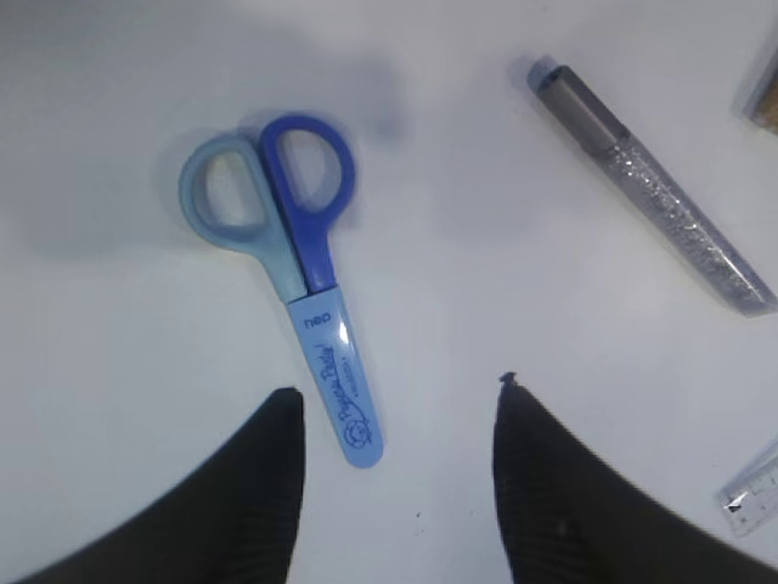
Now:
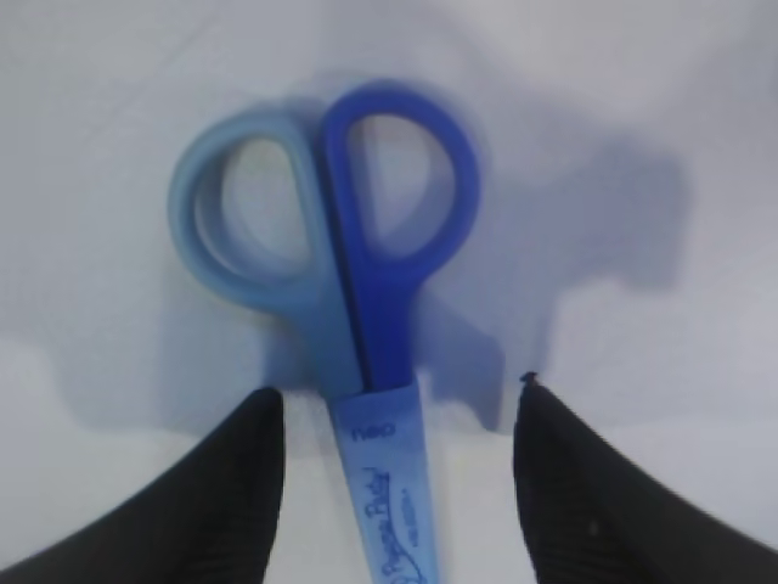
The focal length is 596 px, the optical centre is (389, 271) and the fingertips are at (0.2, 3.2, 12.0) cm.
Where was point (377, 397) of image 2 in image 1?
[316, 297]
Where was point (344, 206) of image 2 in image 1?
[280, 183]
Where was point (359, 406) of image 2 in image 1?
[306, 305]
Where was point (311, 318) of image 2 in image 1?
[270, 253]
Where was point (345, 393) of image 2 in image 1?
[296, 298]
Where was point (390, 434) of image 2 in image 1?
[329, 320]
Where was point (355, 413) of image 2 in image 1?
[304, 309]
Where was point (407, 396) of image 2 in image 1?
[335, 294]
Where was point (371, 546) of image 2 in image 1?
[328, 400]
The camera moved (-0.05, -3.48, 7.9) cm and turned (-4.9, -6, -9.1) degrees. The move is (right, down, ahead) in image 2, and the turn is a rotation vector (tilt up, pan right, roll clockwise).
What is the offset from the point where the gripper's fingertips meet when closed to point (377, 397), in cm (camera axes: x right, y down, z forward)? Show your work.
Match in image 1: (316, 297)
Lens distortion: small
Without the rotation = (316, 297) rotated by (4.9, 6, 9.1) degrees = (379, 239)
Shift in y = 239 − 397 = -158 px
Pixels from centre = 239 − 271 = -32 px
Depth = (focal length × move down − pixels from centre × move ahead) / shift = (596 × (-3.48) − (-32) × 7.9) / (-158) = (-2074.08 − (-252.8)) / (-158) = -1821.28 / (-158) = 11.5 cm
Right of the camera = (x − centre x) × depth / focal length = (377 − 389) × 11.5 / 596 = -0.2 cm
Down from the camera = (y − centre y) × depth / focal length = (397 − 271) × 11.5 / 596 = 2.4 cm
Offset = (right, down, depth) − fingertips = (-0.2, 2.4, 11.5) − (0.2, 3.2, 12.0) = (-0.4, -0.8, -0.5) cm
Would the fingertips close on that exact spot? yes
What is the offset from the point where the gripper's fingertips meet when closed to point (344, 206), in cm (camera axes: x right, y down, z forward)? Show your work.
Match in image 1: (280, 183)
Lens distortion: small
Without the rotation = (280, 183) rotated by (4.9, 6, 9.1) degrees = (361, 120)
Shift in y = 120 − 206 = -86 px
Pixels from centre = 120 − 271 = -151 px
Depth = (focal length × move down − pixels from centre × move ahead) / shift = (596 × (-3.48) − (-151) × 7.9) / (-86) = (-2074.08 − (-1192.9)) / (-86) = -881.18 / (-86) = 10.2 cm
Right of the camera = (x − centre x) × depth / focal length = (344 − 389) × 10.2 / 596 = -0.8 cm
Down from the camera = (y − centre y) × depth / focal length = (206 − 271) × 10.2 / 596 = -1.1 cm
Offset = (right, down, depth) − fingertips = (-0.8, -1.1, 10.2) − (0.2, 3.2, 12.0) = (-1.0, -4.3, -1.8) cm
Would the fingertips close on that exact spot? no
